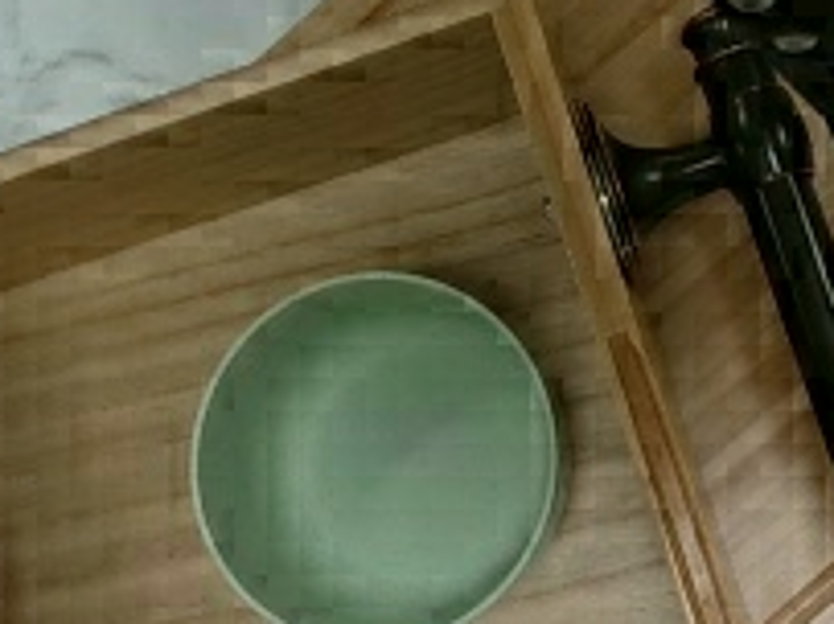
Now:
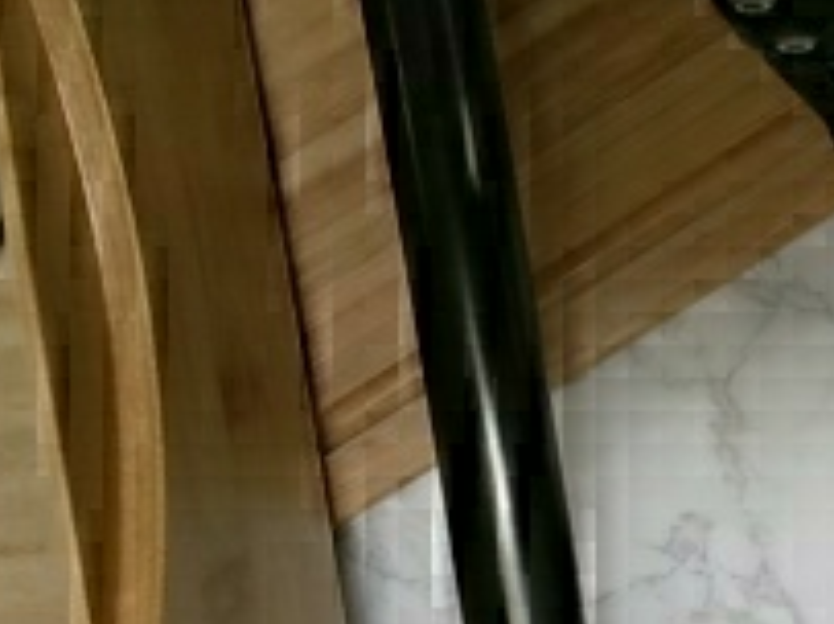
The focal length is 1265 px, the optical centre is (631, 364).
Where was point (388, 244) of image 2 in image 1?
[779, 514]
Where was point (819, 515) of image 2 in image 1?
out of view
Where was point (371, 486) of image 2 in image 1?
out of view
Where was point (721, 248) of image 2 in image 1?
out of view
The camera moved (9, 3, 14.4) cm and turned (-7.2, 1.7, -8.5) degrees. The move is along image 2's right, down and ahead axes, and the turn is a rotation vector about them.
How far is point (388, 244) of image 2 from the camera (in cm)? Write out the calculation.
In image 1: (779, 514)
Lens distortion: small
With the camera's turn undone = (779, 514) rotated by (7.2, -1.7, 8.5) degrees = (728, 372)
Parallax in x = 728 - 388 = 340 px
Pixels from centre = 728 - 631 = 97 px
Depth = (focal length × move right - pixels from centre × move ahead) / parallax = (1265 × 9 - 97 × 14.4) / 340 = (11385 - 1396.8) / 340 = 9988.2 / 340 = 29.4 cm
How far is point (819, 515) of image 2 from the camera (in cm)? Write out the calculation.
In image 1: out of view, so can't triangulate
Estimated depth ≈ 30.3 cm
